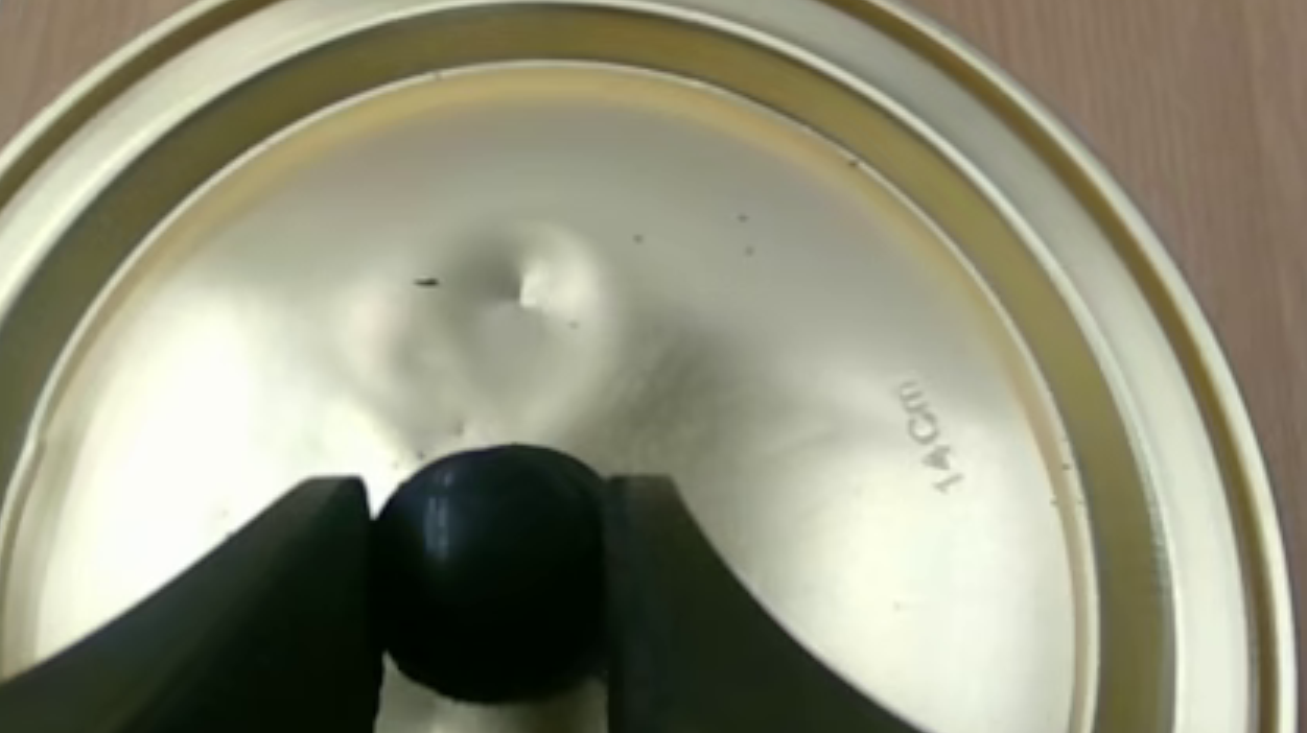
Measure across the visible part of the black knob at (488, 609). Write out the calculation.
Real size ≈ 2.4 cm
Opposite edges: (488, 449), (488, 700)
Size in pixels = 700 − 449 = 251 px
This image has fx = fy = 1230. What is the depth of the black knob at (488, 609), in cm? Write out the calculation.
Depth = focal length × real size / size in pixels = 1230 × 2.4 / 251 = 11.8 cm
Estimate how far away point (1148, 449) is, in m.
0.14
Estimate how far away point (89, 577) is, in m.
0.15
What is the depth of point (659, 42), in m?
0.16
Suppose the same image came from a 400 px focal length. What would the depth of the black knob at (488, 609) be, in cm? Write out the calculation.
Depth = focal length × real size / size in pixels = 400 × 2.4 / 251 = 3.8 cm
